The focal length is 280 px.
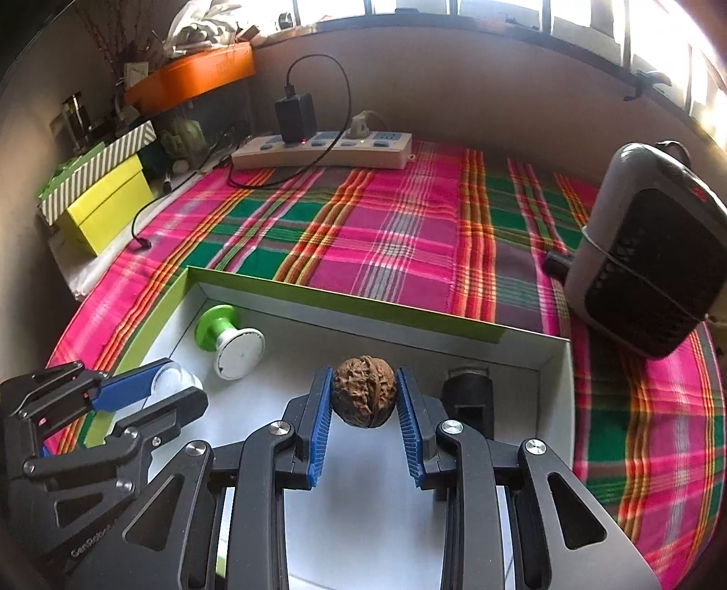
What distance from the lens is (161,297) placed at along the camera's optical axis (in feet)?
0.673

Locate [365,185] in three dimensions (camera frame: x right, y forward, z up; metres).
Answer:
(0.004, 0.281, 0.127)

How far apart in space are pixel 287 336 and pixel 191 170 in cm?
44.3

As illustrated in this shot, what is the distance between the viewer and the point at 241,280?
6.35 inches

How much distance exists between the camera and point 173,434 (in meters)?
0.098

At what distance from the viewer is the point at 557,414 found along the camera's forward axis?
103 millimetres

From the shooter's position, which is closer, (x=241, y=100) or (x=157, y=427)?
(x=157, y=427)

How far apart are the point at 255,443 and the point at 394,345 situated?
0.337 feet

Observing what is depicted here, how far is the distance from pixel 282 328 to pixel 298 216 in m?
0.126

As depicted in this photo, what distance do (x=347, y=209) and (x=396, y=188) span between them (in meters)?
0.065

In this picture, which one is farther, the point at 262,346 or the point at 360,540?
the point at 262,346

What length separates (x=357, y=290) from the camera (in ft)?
0.615

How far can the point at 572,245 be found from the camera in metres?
0.209

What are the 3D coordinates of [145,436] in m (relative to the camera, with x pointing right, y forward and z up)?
(-0.093, 0.084, -0.058)

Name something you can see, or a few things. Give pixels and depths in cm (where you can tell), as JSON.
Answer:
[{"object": "heater", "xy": [650, 267]}, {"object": "bright plaid cloth", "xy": [386, 236], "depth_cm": 22.3}, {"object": "walnut", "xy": [363, 397], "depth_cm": 10.3}]

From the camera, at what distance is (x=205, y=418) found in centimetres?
13.8

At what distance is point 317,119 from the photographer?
423 millimetres

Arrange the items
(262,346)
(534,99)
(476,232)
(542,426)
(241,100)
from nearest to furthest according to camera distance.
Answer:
(542,426) < (262,346) < (476,232) < (534,99) < (241,100)
